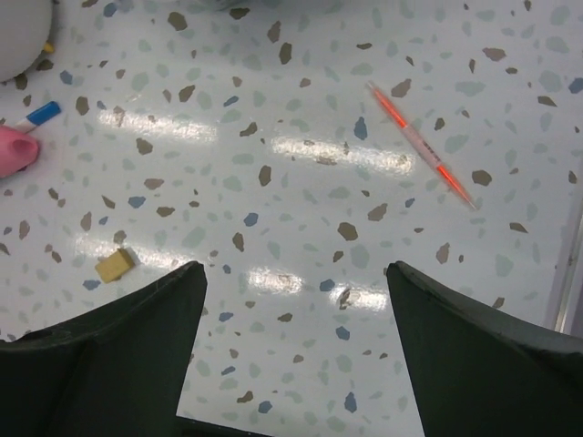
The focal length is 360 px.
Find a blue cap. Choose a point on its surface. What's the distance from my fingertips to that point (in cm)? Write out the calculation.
Where the fingertips would meet: at (295, 267), depth ≈ 14.9 cm
Blue cap: at (51, 109), depth ≈ 36.0 cm
Forward = object depth − fingertip depth = 36.0 − 14.9 = 21.1 cm
Right of the fingertips ≈ -25.0 cm
Down from the fingertips ≈ -13.4 cm
Total distance = √(forward² + right² + down²) = √(21.1² + (-25.0)² + (-13.4)²) = 35.4 cm
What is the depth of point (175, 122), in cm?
35.8
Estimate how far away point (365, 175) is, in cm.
34.7
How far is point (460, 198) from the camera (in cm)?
34.2
